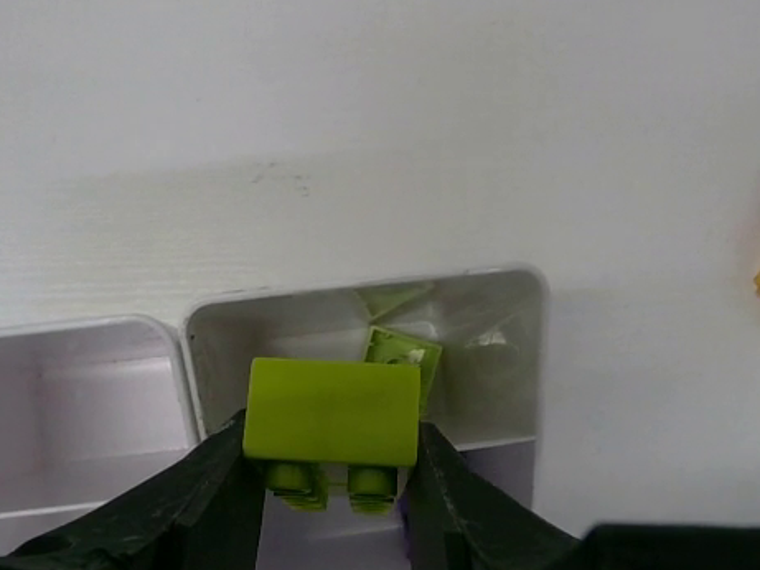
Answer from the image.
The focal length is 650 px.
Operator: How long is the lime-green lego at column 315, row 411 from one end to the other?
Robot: 3.1 centimeters
